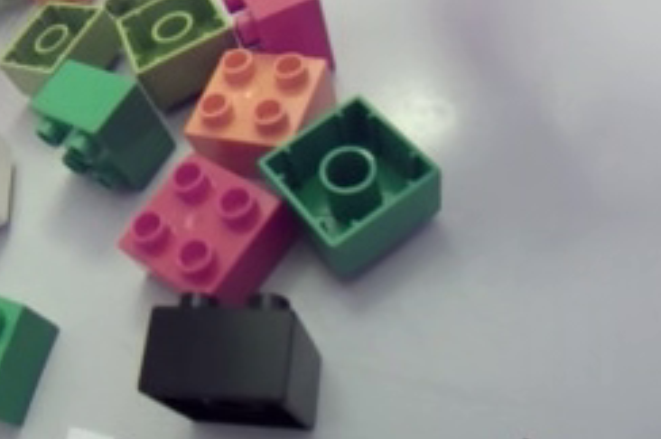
**How far apart, point to point, are the magenta brick at <209, 234> and the green brick at <348, 174>? (Unit: cm) Format: JSON**
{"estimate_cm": 3.7}

**Tell me how wide the magenta brick at <209, 234> is. (Unit: cm) Format: JSON**
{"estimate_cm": 3.6}

**How far is the green brick at <348, 174> from me, looking through this camera? (Unit: cm) Format: JSON**
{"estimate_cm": 15.0}

